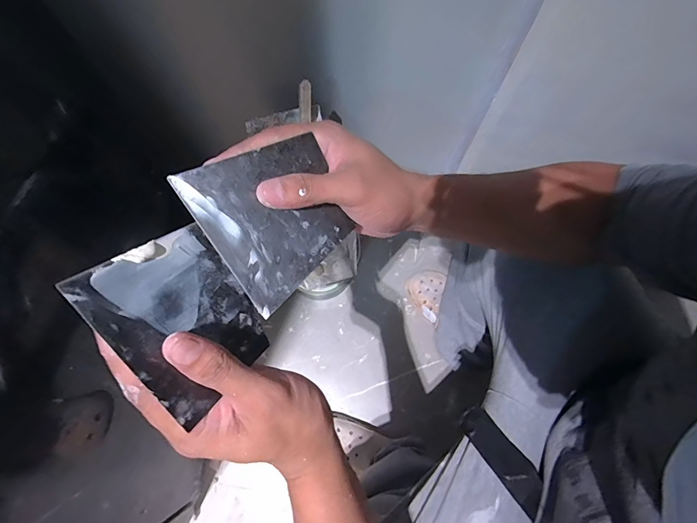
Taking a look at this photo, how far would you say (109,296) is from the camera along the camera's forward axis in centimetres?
17.5

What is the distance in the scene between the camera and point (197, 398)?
20.1 centimetres

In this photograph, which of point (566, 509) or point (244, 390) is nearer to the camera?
point (244, 390)

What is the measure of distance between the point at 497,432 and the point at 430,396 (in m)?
0.455

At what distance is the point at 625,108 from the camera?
1.431ft

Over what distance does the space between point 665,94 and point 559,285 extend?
248 millimetres

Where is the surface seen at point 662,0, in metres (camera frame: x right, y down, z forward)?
(0.275, -0.229, 0.313)

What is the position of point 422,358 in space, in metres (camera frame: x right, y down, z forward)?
(0.172, 0.225, 0.829)

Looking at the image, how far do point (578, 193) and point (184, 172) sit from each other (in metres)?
0.323

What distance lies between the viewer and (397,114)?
0.603m

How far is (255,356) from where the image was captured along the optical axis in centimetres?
24.4

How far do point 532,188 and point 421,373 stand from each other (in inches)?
23.28

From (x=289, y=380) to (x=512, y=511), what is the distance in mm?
277

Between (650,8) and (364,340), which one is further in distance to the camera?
(364,340)

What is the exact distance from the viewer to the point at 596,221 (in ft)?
1.062

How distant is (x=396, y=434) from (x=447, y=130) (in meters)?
0.612

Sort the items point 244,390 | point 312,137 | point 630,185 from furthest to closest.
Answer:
1. point 630,185
2. point 312,137
3. point 244,390

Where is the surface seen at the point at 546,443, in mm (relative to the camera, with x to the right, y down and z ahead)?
(211, 194, 380)

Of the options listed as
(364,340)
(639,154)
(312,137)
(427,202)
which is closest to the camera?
(312,137)

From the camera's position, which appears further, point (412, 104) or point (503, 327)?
point (412, 104)

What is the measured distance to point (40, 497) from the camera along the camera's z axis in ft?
1.131

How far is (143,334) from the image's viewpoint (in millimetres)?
184

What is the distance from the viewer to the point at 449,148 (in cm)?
60.0
